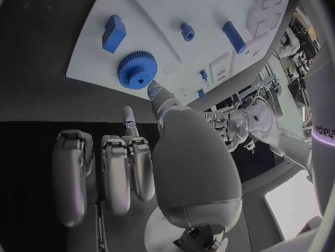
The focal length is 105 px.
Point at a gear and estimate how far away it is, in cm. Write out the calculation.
Position in the image: (136, 69)
Edge pixels: (137, 52), (137, 89)
Span in pixels = 89 − 52 = 37 px
True span ≈ 4.7 cm
Distance from the camera = focal length × true span ÷ span in pixels = 105 × 4.7 ÷ 37 = 13.3 cm
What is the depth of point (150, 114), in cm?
36.0
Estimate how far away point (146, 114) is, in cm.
34.7
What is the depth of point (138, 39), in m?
0.108
